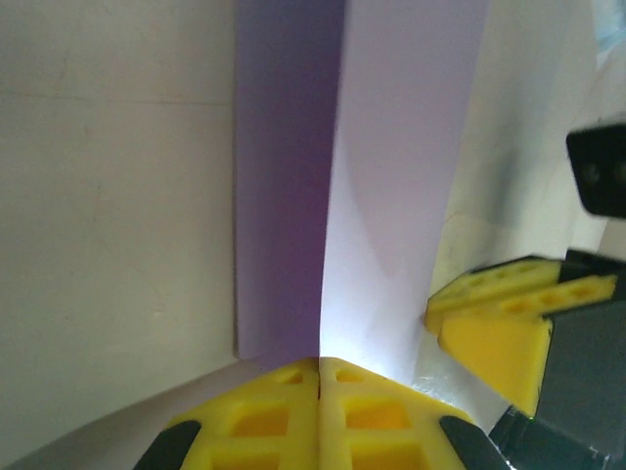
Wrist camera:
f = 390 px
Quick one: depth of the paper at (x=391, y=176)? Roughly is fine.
It's about 11 centimeters away.
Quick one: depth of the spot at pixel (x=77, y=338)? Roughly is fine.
It's about 7 centimeters away.
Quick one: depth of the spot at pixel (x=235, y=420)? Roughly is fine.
It's about 7 centimeters away.
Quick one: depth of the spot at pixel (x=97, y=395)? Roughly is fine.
It's about 8 centimeters away.
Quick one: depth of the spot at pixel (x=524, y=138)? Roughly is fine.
It's about 20 centimeters away.
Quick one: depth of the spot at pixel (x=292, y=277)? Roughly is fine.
It's about 8 centimeters away.
